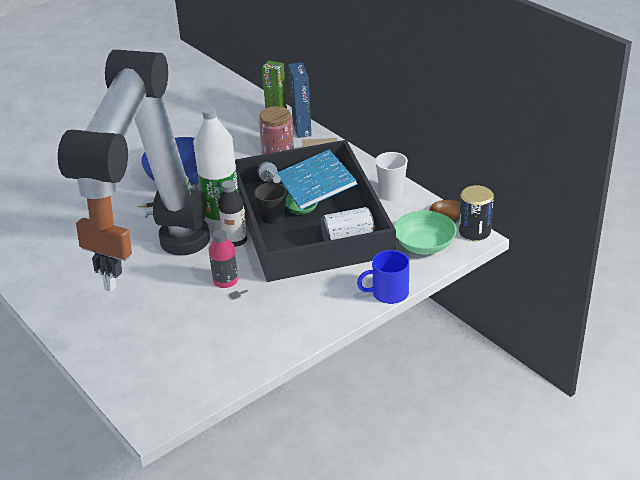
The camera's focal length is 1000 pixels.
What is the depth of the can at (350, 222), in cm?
226.9
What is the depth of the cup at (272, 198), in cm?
240.0
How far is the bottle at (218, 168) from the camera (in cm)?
226.3
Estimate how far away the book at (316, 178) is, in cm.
236.7
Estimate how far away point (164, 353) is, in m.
2.051
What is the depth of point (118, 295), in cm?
220.3
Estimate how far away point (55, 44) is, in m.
3.205
